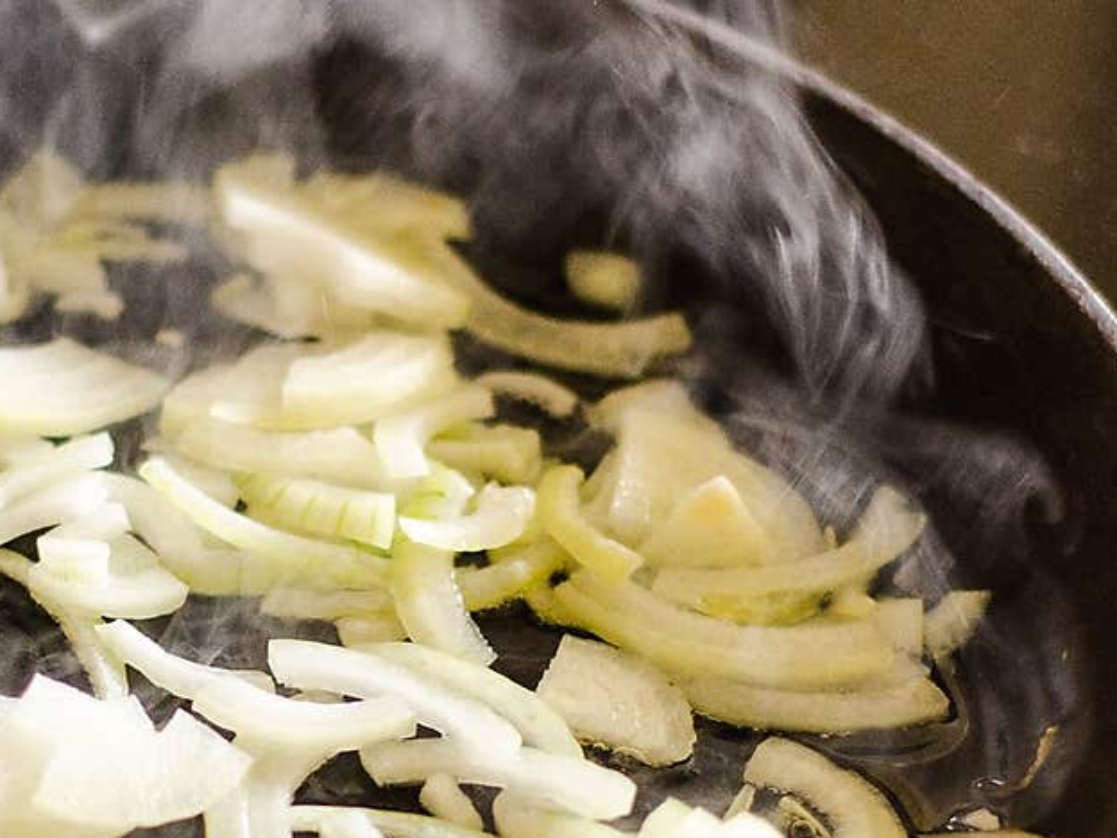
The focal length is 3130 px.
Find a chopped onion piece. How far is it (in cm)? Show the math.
Location: (724, 641)
Opposite edges: (541, 607), (892, 672)
Size in the image = sqrt((892 - 541)^2 + (672 - 607)^2) = 357 px
Physical size: about 6.5 cm
Depth = focal length * physical size / size in the image = 3130 * 6.5 / 357 = 57.0 cm
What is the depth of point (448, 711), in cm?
55.2
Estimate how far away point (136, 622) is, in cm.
58.0
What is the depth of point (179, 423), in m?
0.62
